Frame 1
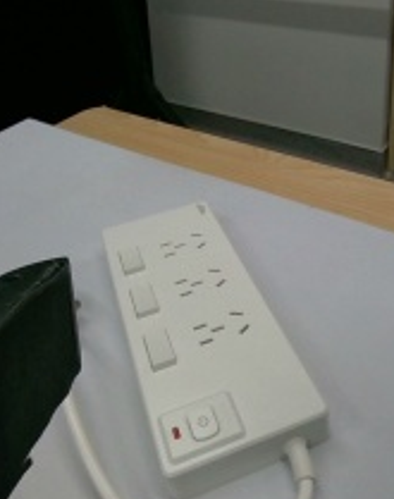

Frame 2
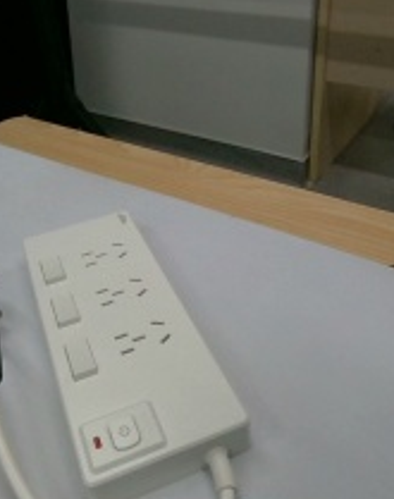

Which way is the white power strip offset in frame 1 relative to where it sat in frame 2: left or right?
right
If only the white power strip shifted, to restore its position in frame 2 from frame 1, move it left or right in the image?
left
